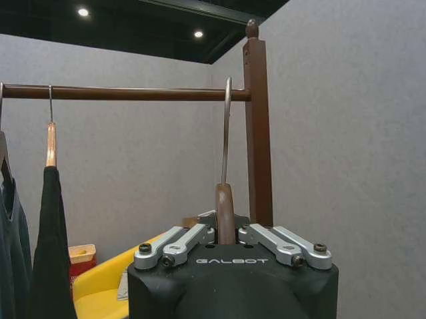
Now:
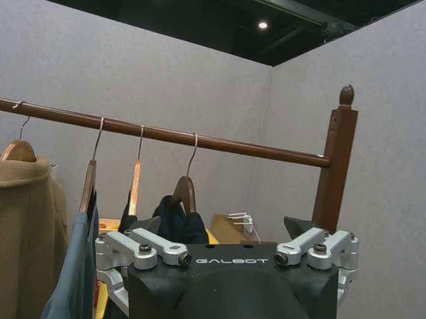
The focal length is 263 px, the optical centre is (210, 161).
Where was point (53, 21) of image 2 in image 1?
out of view
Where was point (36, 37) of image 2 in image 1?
out of view
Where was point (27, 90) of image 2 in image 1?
out of view
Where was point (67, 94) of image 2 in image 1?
out of view
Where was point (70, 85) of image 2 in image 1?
out of view
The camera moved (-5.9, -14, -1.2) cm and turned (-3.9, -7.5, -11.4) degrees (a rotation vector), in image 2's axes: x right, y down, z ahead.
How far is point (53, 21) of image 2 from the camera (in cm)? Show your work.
Same point in image 1: out of view, so can't triangulate
Estimated depth: about 108.1 cm
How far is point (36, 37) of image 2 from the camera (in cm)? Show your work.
Same point in image 1: out of view, so can't triangulate
Estimated depth: about 107.1 cm
